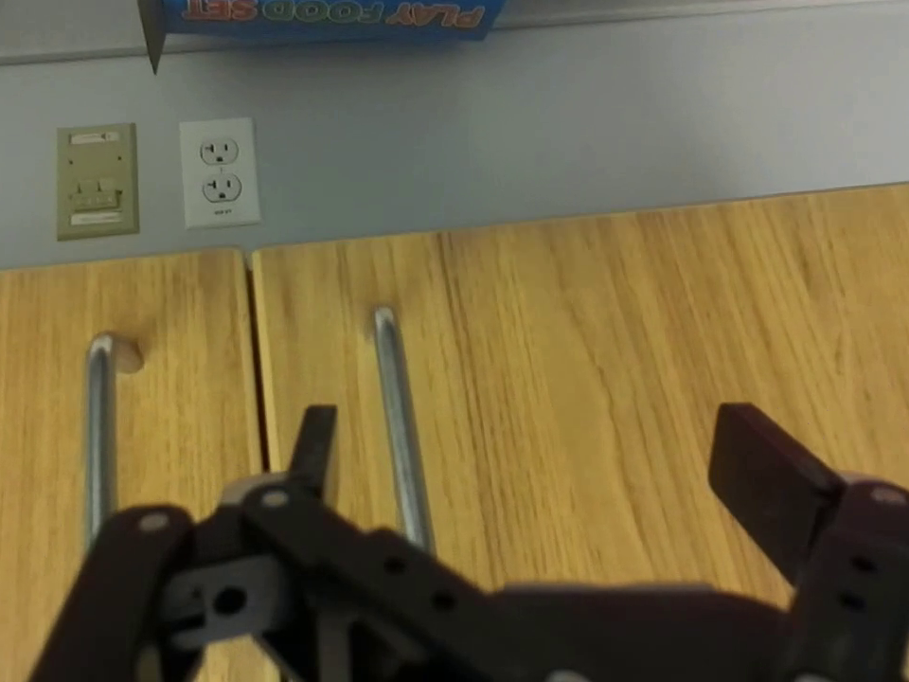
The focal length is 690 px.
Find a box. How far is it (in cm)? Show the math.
Position in the image: (328, 28)
Opposite edges: (144, 35), (486, 35)
Size in the image = 486 - 144 = 342 px
True size ≈ 30.0 cm
Distance from the camera = focal length · true size / size in the image = 690 · 30.0 / 342 = 60.5 cm
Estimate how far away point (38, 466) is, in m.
0.200
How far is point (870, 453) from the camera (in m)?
0.221
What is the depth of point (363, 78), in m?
0.684
